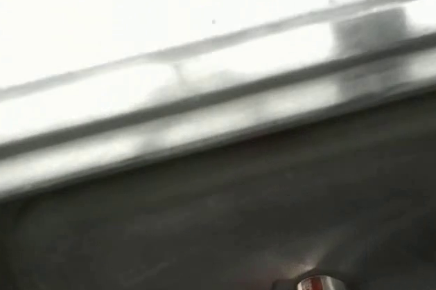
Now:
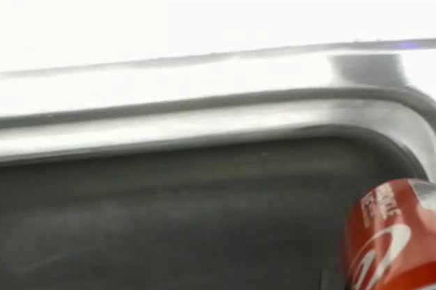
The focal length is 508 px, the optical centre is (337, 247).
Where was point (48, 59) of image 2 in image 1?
[182, 33]
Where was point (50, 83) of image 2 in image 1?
[192, 60]
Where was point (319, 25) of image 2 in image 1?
out of view
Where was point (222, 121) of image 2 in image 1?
[379, 77]
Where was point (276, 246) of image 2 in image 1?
[393, 218]
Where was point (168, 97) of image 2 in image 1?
[322, 56]
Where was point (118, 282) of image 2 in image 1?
[231, 281]
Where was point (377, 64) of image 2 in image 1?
out of view
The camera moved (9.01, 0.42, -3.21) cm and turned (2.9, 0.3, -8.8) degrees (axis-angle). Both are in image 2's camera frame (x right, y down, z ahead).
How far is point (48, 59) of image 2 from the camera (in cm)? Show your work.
Same point in image 1: (182, 33)
Lens distortion: small
Corrected for the turn = (182, 33) rotated by (-2.9, -0.3, 8.8) degrees = (214, 42)
Parallax in x = 214 - 48 = 166 px
Pixels from centre = 214 - 337 = -123 px
Depth = (focal length * move right - pixels from centre * move ahead) / parallax = (508 * 9.01 - (-123) * (-3.21)) / 166 = (4577.08 - 394.83) / 166 = 4182.25 / 166 = 25.2 cm
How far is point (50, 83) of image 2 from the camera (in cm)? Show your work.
Same point in image 1: (192, 60)
Lens distortion: small
Corrected for the turn = (192, 60) rotated by (-2.9, -0.3, 8.8) degrees = (220, 69)
Parallax in x = 220 - 50 = 170 px
Pixels from centre = 220 - 337 = -117 px
Depth = (focal length * move right - pixels from centre * move ahead) / parallax = (508 * 9.01 - (-117) * (-3.21)) / 170 = (4577.08 - 375.57) / 170 = 4201.51 / 170 = 24.7 cm
